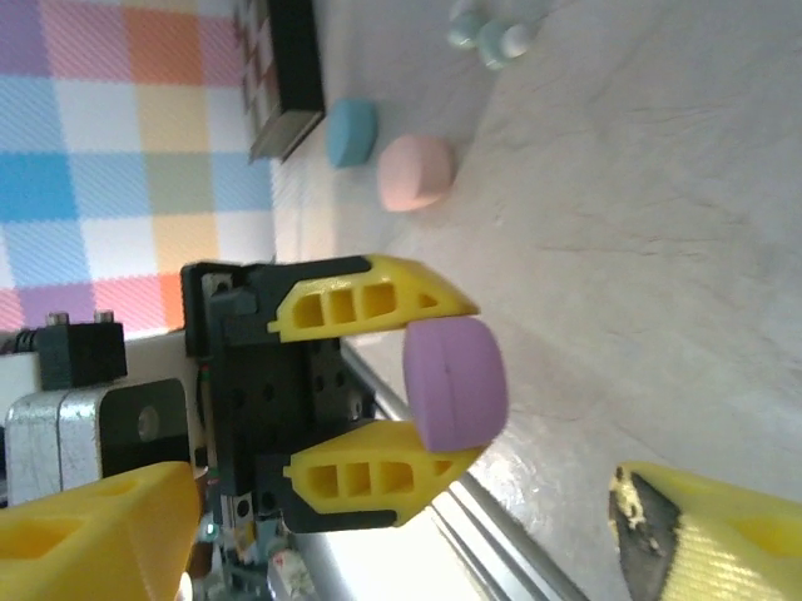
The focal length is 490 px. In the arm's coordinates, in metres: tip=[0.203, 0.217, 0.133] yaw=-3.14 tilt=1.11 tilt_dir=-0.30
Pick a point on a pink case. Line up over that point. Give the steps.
Pink case: at (414, 172)
Spot straight below the gripper: (767, 377)
Gap right in the picture: about -0.175 m
Gap up in the picture: about 0.071 m
Picture right, in the arm's axes = (cos(yaw), sin(yaw)) = (cos(-3.14), sin(-3.14)) = (-1.000, -0.002)
Picture up, in the arm's axes = (-sin(yaw), cos(yaw)) = (0.002, -1.000)
Move = gap right * picture right + gap up * picture up = -0.175 * (-1.000, -0.002) + 0.071 * (0.002, -1.000) = (0.175, -0.071) m
Goal = tip + move = (0.203, 0.217) + (0.175, -0.071) = (0.378, 0.146) m
Length of the move = sqrt(0.175^2 + (-0.071)^2) = 0.189 m
Lined up before moving (within 0.02 m)? 0.189 >= 0.02, so no
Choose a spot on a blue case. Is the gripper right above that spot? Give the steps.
Blue case: at (351, 132)
Spot straight below the gripper: (767, 377)
Gap right in the picture: about -0.275 m
Gap up in the picture: about 0.106 m
Picture right, in the arm's axes = (cos(yaw), sin(yaw)) = (cos(-3.14), sin(-3.14)) = (-1.000, -0.002)
Picture up, in the arm's axes = (-sin(yaw), cos(yaw)) = (0.002, -1.000)
Move = gap right * picture right + gap up * picture up = -0.275 * (-1.000, -0.002) + 0.106 * (0.002, -1.000) = (0.275, -0.105) m
Goal = tip + move = (0.203, 0.217) + (0.275, -0.105) = (0.478, 0.112) m
Length of the move = sqrt(0.275^2 + (-0.105)^2) = 0.294 m
Lined up (within 0.02 m)? 0.294 >= 0.02, so no
